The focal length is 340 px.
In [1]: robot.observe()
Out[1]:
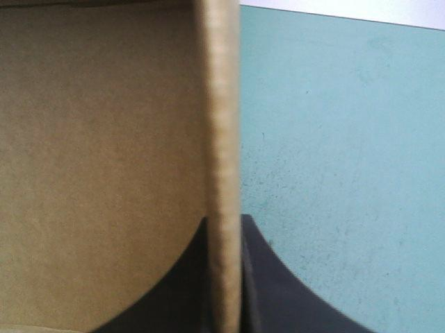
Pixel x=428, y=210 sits forty-one centimetres from the camera.
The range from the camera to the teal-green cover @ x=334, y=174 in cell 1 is forty-four centimetres.
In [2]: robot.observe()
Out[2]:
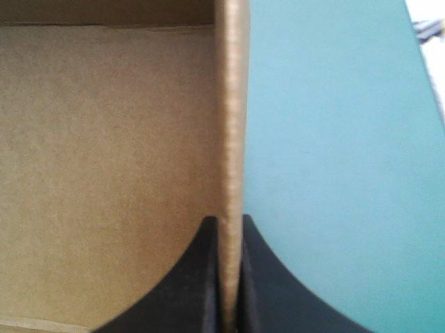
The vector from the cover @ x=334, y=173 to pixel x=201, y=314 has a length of twenty-two centimetres.
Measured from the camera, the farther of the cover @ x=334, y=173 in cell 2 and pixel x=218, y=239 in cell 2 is the cover @ x=334, y=173 in cell 2.
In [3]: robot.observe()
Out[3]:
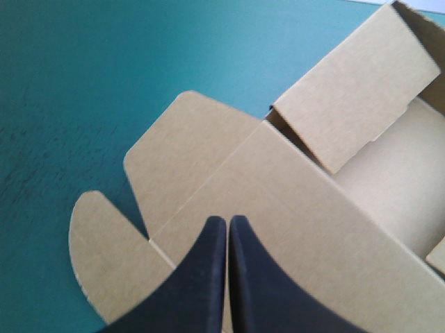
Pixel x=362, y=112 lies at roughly thirty-three centimetres from the camera.
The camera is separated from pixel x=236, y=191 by thirty-one centimetres.
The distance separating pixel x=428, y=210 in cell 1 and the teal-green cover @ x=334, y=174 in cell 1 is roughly eleven centimetres.
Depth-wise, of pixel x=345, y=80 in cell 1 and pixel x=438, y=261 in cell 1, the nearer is pixel x=438, y=261 in cell 1.
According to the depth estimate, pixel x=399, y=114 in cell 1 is forty-six centimetres from the camera.
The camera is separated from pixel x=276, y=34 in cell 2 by twenty-nine centimetres.
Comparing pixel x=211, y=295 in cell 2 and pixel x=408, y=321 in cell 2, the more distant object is pixel x=408, y=321 in cell 2.
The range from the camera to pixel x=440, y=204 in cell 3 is forty centimetres.
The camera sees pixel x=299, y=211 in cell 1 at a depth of forty-three centimetres.
